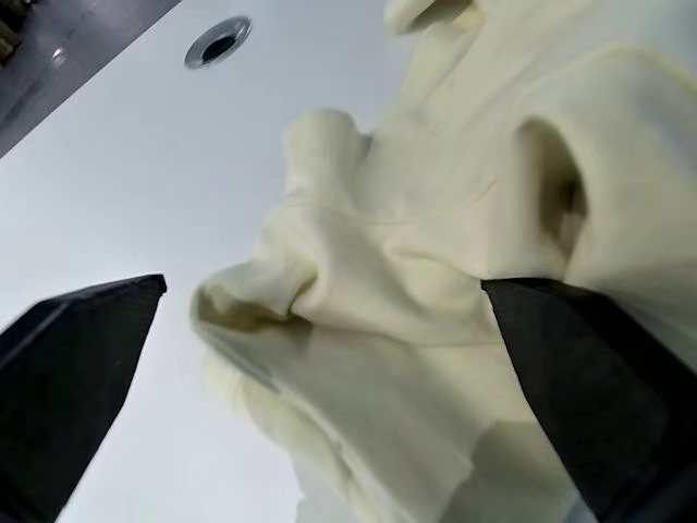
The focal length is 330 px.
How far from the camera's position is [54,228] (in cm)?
25.2

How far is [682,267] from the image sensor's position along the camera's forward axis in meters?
0.07

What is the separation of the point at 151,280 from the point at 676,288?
4.91 inches

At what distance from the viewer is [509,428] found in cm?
8.2

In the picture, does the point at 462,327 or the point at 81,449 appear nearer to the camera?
the point at 81,449

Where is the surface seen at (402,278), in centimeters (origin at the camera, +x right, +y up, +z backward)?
(1.8, -0.1, -10.6)

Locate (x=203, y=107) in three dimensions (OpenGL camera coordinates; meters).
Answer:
(-0.110, 0.130, -0.254)

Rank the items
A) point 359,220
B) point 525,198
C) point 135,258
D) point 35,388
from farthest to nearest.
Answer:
point 135,258
point 359,220
point 525,198
point 35,388

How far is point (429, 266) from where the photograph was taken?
0.339ft

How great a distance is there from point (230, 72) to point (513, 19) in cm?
20.7

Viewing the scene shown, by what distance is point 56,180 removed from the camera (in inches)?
11.51

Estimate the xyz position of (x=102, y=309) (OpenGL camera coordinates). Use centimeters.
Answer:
(-5.4, -0.7, -7.3)

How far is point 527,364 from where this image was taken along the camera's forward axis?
7.5 cm

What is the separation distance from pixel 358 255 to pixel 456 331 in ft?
0.13

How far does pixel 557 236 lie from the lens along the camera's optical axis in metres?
0.08

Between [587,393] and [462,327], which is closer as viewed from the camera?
[587,393]

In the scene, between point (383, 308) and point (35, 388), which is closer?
point (35, 388)

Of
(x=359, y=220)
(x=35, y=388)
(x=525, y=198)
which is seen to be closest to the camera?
(x=35, y=388)

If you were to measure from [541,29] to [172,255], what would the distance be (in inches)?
8.48

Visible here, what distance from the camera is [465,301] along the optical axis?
3.73 inches

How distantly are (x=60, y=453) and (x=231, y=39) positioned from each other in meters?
0.34

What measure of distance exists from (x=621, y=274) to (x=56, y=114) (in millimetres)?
525

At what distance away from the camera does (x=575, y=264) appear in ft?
0.24
